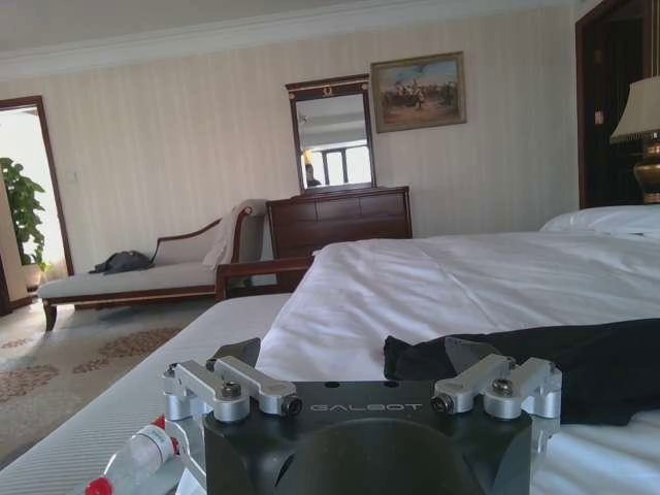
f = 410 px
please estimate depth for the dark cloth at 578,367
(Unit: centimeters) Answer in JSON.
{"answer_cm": 44.0}
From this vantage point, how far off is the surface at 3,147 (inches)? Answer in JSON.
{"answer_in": 164.1}
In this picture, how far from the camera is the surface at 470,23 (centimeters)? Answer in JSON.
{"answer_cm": 352.1}
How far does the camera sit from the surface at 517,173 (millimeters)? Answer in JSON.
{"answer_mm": 3662}
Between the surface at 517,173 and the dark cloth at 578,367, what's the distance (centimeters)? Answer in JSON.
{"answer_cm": 361.2}
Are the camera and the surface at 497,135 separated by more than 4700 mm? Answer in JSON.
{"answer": false}
